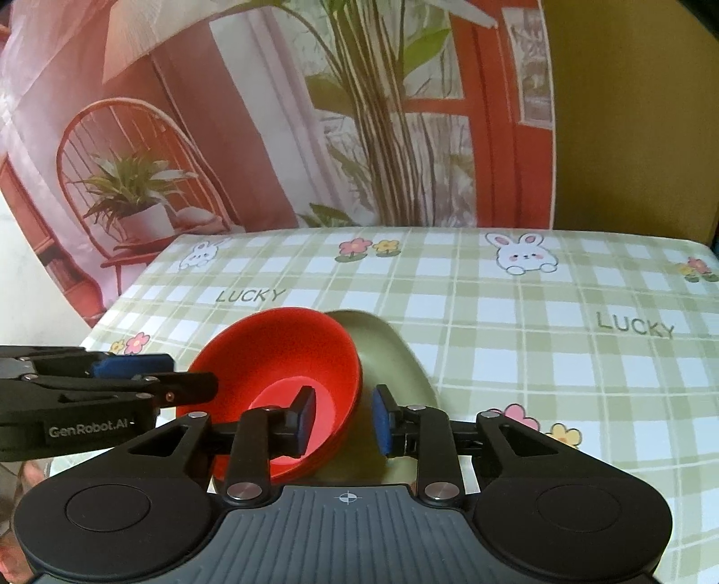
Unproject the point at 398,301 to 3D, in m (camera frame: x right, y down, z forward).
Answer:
(0.053, -0.012, 0.325)

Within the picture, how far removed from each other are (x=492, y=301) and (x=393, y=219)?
24.3cm

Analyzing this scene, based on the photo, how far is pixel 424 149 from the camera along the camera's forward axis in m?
0.384

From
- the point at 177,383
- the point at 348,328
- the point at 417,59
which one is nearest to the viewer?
the point at 177,383

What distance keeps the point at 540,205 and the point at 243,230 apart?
1.636 ft

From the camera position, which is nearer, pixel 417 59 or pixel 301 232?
pixel 417 59

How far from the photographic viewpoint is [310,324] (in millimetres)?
189

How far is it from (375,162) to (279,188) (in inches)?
6.50

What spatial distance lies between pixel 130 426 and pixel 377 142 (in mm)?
415

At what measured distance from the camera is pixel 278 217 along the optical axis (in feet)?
1.811

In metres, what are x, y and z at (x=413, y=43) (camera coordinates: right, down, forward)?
(0.078, -0.305, 0.282)

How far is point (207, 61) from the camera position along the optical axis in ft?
1.091

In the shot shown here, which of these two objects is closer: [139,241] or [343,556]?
[343,556]

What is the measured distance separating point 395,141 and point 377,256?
158 millimetres

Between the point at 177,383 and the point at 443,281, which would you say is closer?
the point at 177,383

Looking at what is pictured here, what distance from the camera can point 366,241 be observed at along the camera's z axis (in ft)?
1.394

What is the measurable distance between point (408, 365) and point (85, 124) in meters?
0.675

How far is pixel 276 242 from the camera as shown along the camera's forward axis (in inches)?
18.89

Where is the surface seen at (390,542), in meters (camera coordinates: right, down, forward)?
(0.007, 0.037, 0.044)

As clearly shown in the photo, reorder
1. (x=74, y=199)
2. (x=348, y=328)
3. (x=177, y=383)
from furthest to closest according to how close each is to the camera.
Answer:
1. (x=74, y=199)
2. (x=348, y=328)
3. (x=177, y=383)

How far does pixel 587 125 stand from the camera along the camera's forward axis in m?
0.278

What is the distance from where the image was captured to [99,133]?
42.4 centimetres

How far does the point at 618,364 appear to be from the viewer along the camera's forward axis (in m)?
0.205
